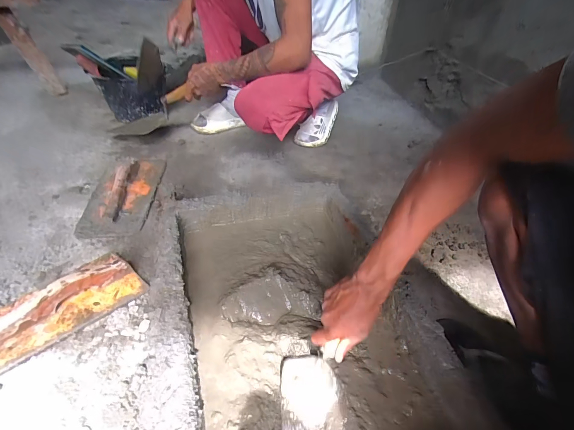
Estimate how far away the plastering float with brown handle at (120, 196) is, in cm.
84.4
